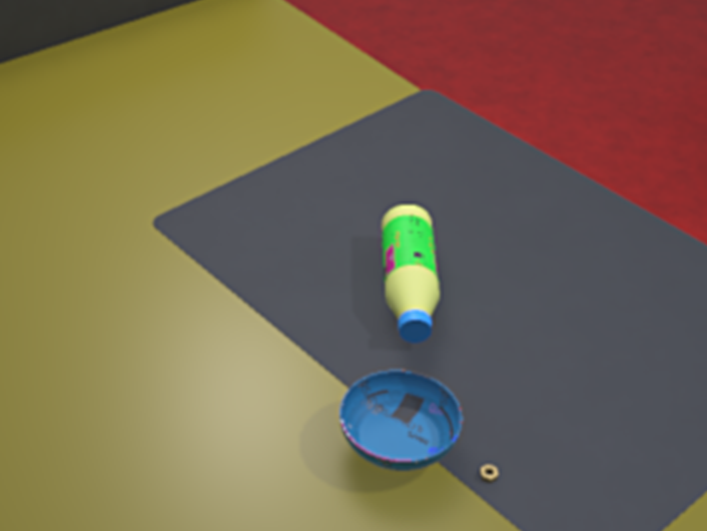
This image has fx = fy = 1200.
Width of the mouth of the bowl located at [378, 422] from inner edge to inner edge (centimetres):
10.0 centimetres
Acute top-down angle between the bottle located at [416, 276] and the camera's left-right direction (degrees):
89 deg
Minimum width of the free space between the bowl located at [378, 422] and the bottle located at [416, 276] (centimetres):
6.1 centimetres
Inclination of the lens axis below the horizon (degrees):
40 deg
